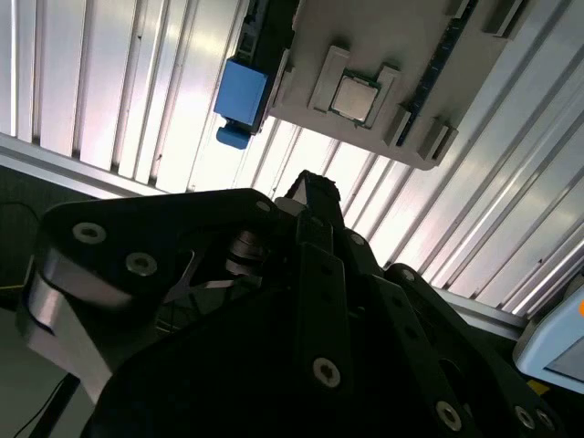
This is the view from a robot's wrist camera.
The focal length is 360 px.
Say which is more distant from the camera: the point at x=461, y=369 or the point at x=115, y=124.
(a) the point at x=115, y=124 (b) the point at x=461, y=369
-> a
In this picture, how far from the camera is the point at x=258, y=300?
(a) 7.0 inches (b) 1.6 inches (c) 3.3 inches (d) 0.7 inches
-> c
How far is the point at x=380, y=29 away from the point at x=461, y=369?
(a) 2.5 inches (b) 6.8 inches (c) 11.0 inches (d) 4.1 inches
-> c
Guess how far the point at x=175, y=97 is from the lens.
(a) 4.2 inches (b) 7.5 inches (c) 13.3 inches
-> c
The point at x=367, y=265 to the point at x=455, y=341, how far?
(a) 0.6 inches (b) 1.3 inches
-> b
